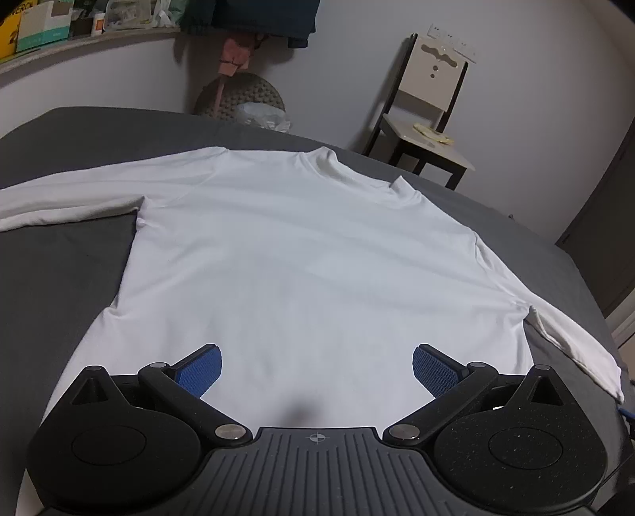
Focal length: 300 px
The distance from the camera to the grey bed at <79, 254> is 0.200 meters.
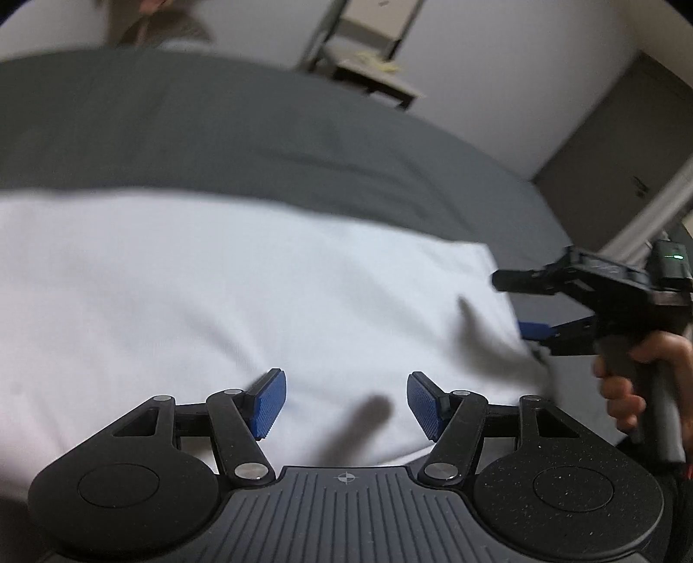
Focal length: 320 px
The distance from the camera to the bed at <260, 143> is 0.320 meters.
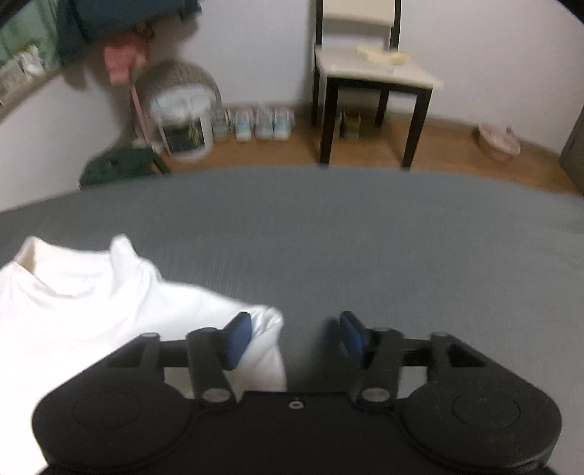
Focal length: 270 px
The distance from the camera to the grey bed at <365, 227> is 0.201 meters.
